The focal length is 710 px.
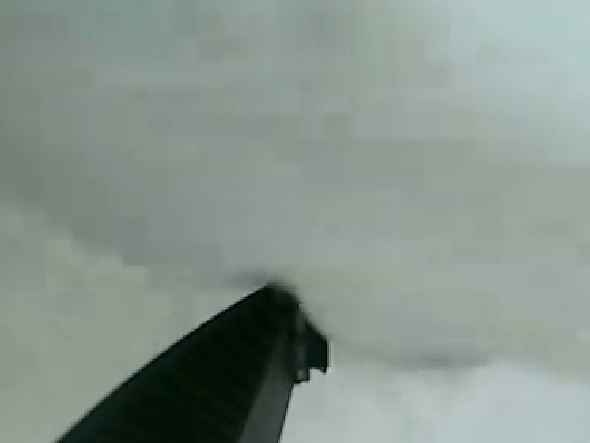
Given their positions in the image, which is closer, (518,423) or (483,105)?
(483,105)

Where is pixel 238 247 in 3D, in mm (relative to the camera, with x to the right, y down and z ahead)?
(-10, 4, 123)

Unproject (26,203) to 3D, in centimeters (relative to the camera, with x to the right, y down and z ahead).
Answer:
(-4.5, -0.3, 12.4)

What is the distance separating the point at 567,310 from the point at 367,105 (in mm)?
50

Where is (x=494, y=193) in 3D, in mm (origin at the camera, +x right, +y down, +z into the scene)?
(33, -4, 114)

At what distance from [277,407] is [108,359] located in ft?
0.127

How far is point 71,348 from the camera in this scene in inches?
5.33

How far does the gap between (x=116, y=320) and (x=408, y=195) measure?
0.187 feet

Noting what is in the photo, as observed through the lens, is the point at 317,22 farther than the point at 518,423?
No

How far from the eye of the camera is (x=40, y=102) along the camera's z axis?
11.7 centimetres

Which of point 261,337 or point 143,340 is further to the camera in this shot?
point 143,340

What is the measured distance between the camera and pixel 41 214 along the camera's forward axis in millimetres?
125

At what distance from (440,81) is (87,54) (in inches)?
2.15

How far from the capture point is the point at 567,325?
0.122 metres

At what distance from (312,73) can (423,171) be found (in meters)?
0.024

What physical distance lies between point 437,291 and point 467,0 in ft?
0.161

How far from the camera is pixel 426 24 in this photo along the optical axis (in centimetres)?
10.5

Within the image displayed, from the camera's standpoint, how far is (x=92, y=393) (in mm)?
139

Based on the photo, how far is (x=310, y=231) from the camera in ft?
0.395

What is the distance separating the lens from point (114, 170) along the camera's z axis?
0.120 meters

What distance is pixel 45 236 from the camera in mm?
127
